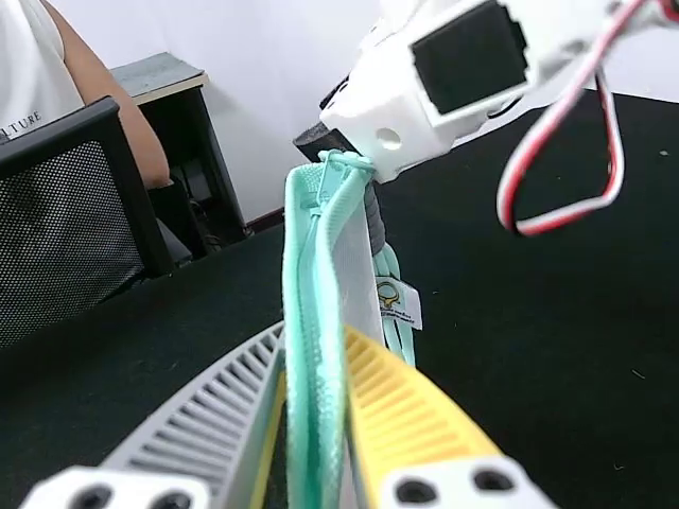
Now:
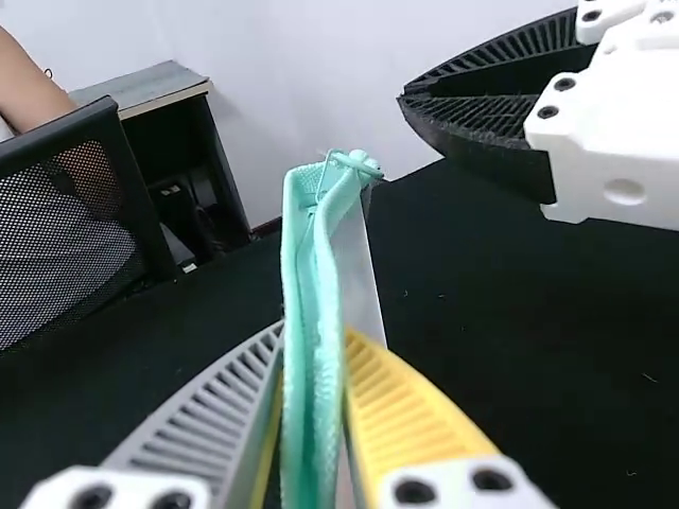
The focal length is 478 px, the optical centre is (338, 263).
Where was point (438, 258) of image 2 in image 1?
[435, 253]
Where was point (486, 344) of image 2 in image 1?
[482, 339]
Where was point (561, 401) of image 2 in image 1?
[557, 395]
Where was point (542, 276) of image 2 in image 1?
[538, 272]
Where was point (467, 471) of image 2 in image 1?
on the gripper
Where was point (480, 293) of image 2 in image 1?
[476, 288]
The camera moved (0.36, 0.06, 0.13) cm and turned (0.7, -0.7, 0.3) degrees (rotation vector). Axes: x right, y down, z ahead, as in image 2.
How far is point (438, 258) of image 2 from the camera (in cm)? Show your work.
Same point in image 1: (435, 253)
Lens distortion: small
Without the rotation = (435, 253) rotated by (-0.7, 0.7, -0.3) degrees = (441, 258)
Shift in x = 441 − 438 = 3 px, too small to triangulate
Depth ≈ 50.1 cm
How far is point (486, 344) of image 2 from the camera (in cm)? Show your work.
Same point in image 1: (482, 339)
Lens distortion: small
Without the rotation = (482, 339) rotated by (-0.7, 0.7, -0.3) degrees = (489, 345)
Shift in x = 489 − 486 = 3 px, too small to triangulate
Depth ≈ 38.4 cm
